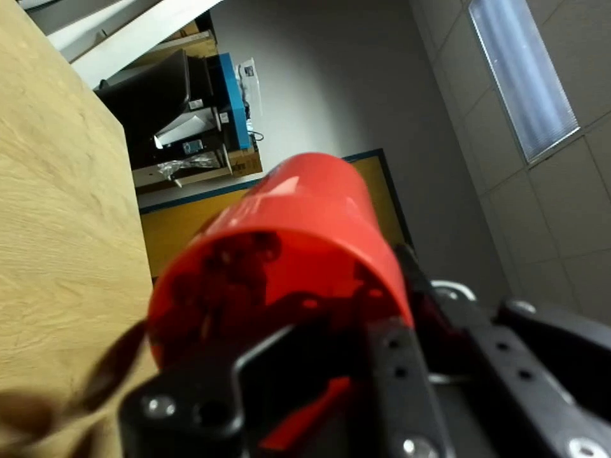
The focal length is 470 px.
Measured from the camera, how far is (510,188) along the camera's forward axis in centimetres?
366.5

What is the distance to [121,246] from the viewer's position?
22.83 inches

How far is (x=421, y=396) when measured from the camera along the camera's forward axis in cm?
8.1

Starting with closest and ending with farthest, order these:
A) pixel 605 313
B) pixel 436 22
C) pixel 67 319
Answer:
pixel 67 319 < pixel 605 313 < pixel 436 22

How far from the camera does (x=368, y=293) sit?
0.401 feet

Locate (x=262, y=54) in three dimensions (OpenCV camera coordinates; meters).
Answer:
(-0.390, -1.576, 4.202)

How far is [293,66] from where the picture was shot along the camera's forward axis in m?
4.207

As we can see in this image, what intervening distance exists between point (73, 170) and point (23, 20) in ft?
0.532

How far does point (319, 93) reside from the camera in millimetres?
4184

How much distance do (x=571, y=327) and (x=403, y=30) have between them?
15.485ft

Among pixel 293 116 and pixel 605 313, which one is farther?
pixel 293 116

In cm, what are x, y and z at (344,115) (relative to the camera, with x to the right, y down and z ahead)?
(33.9, -101.0, 416.5)

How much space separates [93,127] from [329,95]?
12.383 ft

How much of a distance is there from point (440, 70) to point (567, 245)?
6.333ft

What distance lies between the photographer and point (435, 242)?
4027 mm

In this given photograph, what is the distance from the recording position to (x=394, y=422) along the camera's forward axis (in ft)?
0.242

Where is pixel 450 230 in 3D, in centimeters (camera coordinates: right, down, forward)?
(124.5, 1.4, 405.6)

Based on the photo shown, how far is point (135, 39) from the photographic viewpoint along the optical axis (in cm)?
223.9

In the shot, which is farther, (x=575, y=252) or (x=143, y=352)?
(x=575, y=252)

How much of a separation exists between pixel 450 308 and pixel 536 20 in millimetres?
3419

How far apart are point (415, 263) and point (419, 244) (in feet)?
13.040

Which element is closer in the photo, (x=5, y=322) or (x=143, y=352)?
(x=5, y=322)

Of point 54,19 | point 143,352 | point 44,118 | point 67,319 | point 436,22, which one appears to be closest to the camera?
point 67,319
